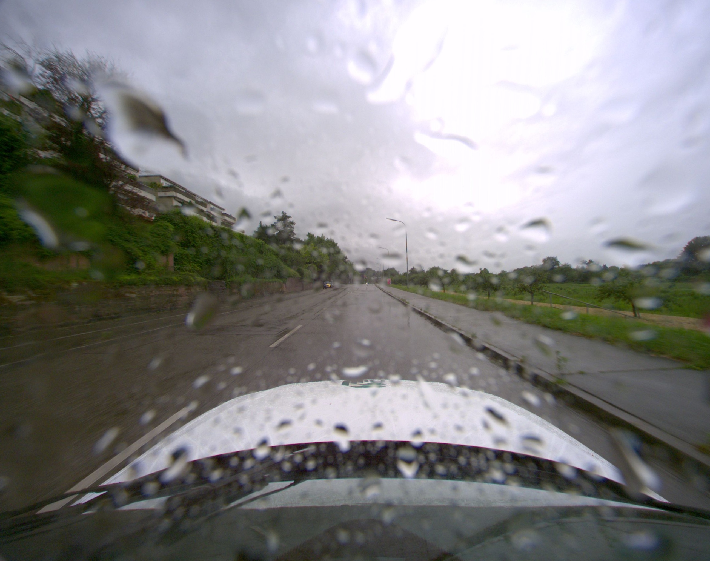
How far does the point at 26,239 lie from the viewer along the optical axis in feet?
26.9

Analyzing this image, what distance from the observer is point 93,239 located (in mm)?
10340

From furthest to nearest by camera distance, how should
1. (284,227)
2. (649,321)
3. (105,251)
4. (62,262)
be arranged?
(284,227) > (105,251) > (62,262) > (649,321)

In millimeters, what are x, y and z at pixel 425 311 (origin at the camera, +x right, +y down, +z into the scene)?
(2863, 1391, 11594)

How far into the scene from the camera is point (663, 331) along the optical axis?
4843mm

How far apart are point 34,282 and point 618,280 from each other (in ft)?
97.9

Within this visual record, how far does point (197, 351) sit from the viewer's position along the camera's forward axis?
5862mm

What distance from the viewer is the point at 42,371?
4.67m

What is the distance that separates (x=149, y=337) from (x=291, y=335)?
13.2 feet

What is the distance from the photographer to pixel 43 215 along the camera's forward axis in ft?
28.9

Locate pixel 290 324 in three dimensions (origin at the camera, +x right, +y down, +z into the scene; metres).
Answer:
(-2.42, 1.58, 9.28)

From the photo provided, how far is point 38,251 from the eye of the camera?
878 cm

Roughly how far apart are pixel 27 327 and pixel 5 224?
118 inches

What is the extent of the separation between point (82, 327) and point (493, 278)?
4057cm

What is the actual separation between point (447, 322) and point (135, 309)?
40.4ft

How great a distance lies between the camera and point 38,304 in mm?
7825

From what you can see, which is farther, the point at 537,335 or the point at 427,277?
the point at 427,277

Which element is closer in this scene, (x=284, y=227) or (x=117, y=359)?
(x=117, y=359)

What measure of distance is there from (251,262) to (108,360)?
19775mm

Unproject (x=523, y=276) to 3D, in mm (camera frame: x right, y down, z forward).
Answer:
(18314, -309, 29767)

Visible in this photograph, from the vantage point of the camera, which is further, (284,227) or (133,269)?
(284,227)

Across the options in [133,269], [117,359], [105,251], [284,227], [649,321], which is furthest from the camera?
[284,227]

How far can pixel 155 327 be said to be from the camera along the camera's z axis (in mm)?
8460
